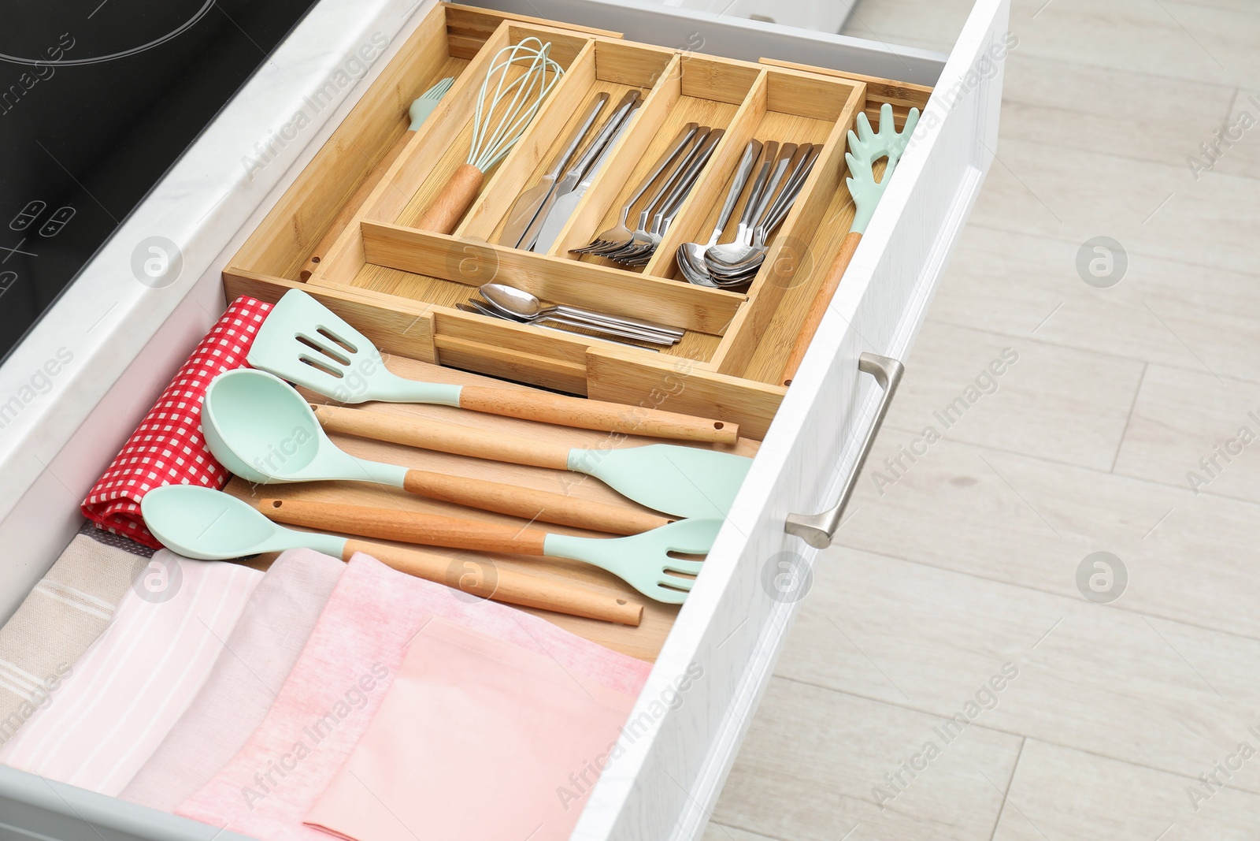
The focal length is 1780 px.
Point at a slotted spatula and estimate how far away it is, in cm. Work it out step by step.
Position in the image: (365, 376)
Edge pixels: (256, 338), (732, 440)
Span in pixels = √((732 − 256)² + (440 − 338)²) = 487 px
True span ≈ 32.4 cm
Distance from the camera = focal length × true span ÷ span in pixels = 1780 × 32.4 ÷ 487 = 118.4 cm
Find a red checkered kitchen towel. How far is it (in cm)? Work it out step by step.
Position in the image: (174, 429)
Edge pixels: (111, 530), (257, 300)
Span in pixels = √((257 − 111)² + (530 − 300)²) = 272 px
True span ≈ 17.2 cm
Distance from the camera = focal length × true span ÷ span in pixels = 1780 × 17.2 ÷ 272 = 112.6 cm
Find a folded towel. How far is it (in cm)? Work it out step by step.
Position in the image: (239, 680)
Edge pixels: (154, 806), (325, 556)
Span in pixels = √((325 − 154)² + (806 − 556)²) = 303 px
True span ≈ 17.8 cm
Distance from the camera = focal length × true span ÷ span in pixels = 1780 × 17.8 ÷ 303 = 104.6 cm
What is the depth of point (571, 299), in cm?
124.7
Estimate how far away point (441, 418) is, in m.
1.190
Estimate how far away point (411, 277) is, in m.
1.292
